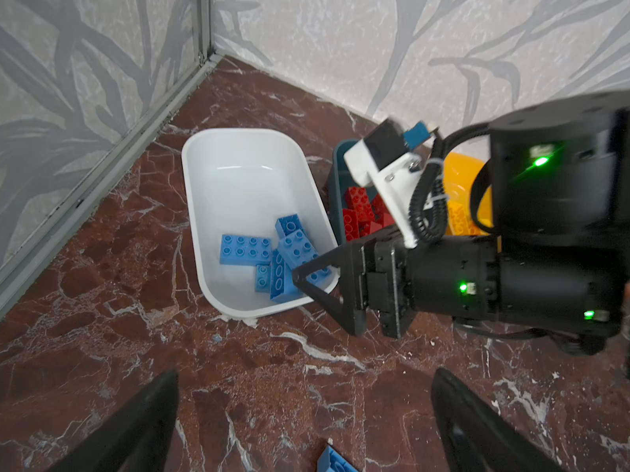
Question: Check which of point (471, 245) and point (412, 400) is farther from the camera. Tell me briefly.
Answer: The farther one is point (412, 400).

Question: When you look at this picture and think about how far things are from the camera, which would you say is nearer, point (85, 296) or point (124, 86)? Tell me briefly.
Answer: Looks like point (85, 296).

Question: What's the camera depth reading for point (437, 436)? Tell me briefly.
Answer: Somewhere near 32.6 cm.

